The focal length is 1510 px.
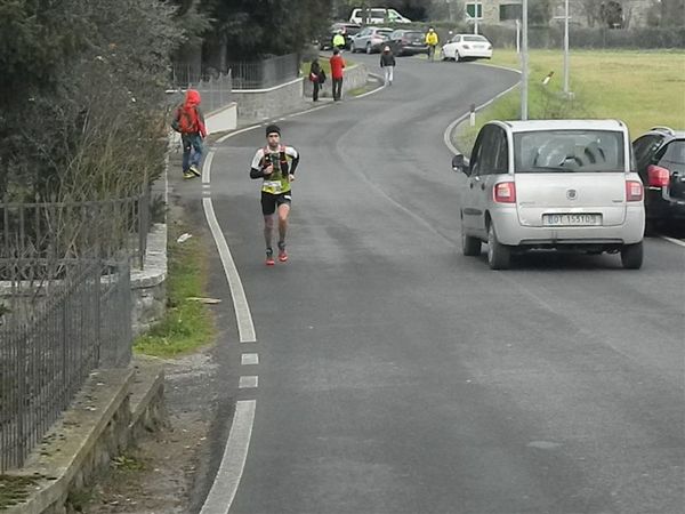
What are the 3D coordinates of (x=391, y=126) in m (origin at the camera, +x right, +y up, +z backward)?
(1.45, 3.89, -45.06)

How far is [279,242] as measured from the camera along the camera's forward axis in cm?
1884

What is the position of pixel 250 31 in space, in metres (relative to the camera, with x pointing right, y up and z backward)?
(-2.89, 7.10, -47.62)

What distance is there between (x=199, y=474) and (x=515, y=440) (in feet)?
6.48

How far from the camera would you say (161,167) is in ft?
63.6

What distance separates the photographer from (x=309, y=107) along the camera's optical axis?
5228 centimetres

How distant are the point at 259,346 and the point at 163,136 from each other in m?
7.05

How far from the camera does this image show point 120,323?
10422mm

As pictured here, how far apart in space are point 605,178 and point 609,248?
84 centimetres

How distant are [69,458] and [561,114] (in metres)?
40.5

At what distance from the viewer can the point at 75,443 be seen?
757 centimetres

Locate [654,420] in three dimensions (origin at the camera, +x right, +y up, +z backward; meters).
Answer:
(2.03, -1.06, -9.83)

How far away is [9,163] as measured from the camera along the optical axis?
1546 centimetres

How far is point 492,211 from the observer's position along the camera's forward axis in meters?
17.9

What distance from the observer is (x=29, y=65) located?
1155 cm

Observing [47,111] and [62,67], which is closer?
[62,67]

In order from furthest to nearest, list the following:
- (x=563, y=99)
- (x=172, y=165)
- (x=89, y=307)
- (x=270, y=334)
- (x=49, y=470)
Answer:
(x=563, y=99) → (x=172, y=165) → (x=270, y=334) → (x=89, y=307) → (x=49, y=470)

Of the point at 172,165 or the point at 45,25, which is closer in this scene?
the point at 45,25

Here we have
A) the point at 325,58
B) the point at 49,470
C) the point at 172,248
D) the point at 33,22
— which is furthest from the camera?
the point at 325,58

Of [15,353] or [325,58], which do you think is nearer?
[15,353]

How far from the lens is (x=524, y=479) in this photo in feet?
27.5

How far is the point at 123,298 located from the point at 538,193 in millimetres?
7797

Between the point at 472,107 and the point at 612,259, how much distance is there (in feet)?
82.0
